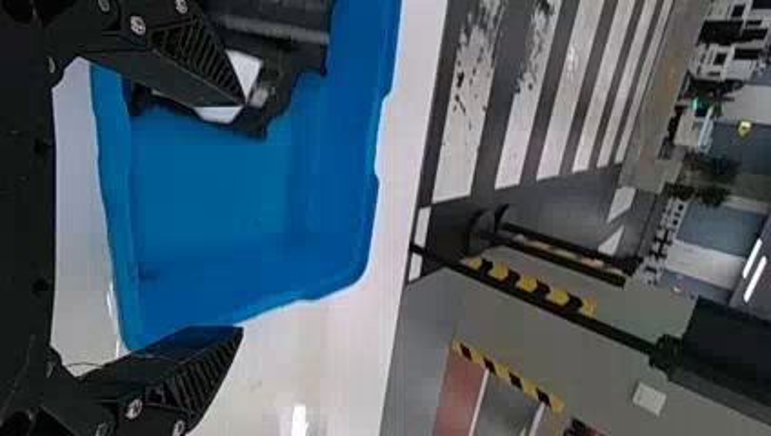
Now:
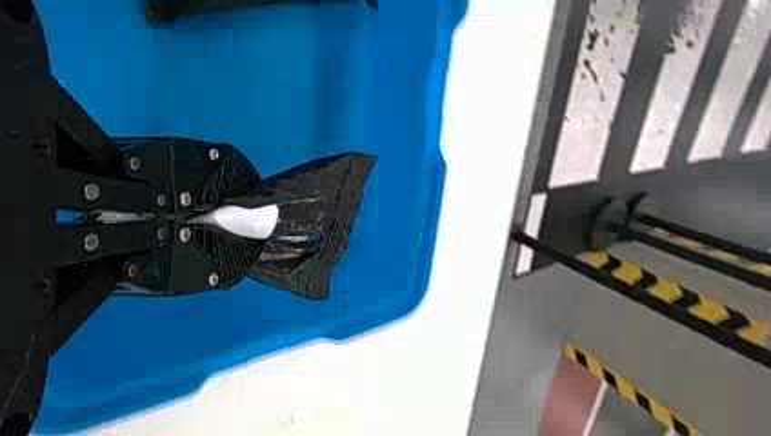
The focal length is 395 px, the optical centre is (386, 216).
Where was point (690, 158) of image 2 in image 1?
[537, 177]
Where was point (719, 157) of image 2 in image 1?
[557, 175]
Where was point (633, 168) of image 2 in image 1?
[497, 185]
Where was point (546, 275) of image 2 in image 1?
[435, 279]
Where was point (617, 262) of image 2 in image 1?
[489, 264]
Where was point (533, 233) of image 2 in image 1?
[421, 243]
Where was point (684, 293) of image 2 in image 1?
[539, 285]
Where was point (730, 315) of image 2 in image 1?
[570, 298]
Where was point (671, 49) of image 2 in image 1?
[518, 90]
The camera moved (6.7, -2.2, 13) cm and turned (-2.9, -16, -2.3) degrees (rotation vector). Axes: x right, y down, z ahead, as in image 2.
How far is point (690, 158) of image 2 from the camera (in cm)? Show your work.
In image 1: (537, 177)
Lens distortion: small
Corrected for the turn = (537, 177) rotated by (2.9, 16, 2.3) degrees = (687, 158)
Shift in x = 687 − 690 = -3 px, too small to triangulate
Depth ≈ 256.1 cm
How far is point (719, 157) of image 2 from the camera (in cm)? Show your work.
In image 1: (557, 175)
Lens distortion: small
Corrected for the turn = (557, 175) rotated by (2.9, 16, 2.3) degrees = (715, 156)
Shift in x = 715 − 719 = -4 px, too small to triangulate
Depth ≈ 283.1 cm
